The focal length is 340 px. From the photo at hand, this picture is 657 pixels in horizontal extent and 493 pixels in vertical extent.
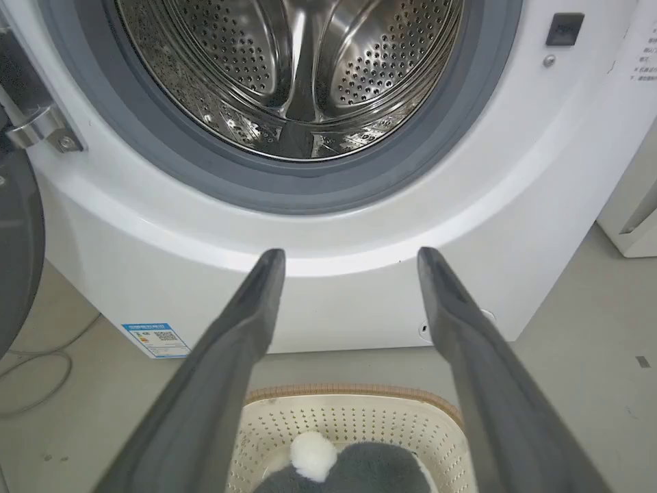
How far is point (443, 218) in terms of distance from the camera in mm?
357

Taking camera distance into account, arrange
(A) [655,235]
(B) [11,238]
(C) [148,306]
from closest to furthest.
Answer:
(B) [11,238] < (C) [148,306] < (A) [655,235]

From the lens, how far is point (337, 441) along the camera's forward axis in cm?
44.5

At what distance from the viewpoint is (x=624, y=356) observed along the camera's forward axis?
1.703 ft

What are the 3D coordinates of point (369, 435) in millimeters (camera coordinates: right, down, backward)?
(52, 242, -431)

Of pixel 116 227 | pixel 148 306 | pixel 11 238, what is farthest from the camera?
pixel 148 306

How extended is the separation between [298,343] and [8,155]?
0.405 meters

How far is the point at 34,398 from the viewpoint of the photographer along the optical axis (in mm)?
594

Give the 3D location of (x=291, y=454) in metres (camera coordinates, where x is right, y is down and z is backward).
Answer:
(-0.045, 0.254, -0.418)

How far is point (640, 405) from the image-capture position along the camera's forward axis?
1.526 ft

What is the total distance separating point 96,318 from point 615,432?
36.10 inches

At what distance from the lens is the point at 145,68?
1.114 ft

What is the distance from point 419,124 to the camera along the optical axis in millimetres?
312

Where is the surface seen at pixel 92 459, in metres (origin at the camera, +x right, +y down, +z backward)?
(-0.349, 0.314, -0.517)

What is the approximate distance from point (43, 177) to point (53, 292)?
56.1 centimetres

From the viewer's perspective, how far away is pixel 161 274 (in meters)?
0.412

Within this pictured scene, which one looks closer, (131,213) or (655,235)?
(131,213)

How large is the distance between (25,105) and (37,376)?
0.552 m

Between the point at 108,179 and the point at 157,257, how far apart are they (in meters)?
0.095

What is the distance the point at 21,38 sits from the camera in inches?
9.69

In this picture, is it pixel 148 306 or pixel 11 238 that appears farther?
pixel 148 306

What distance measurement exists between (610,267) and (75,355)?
1056mm

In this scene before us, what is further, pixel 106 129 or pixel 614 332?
pixel 614 332
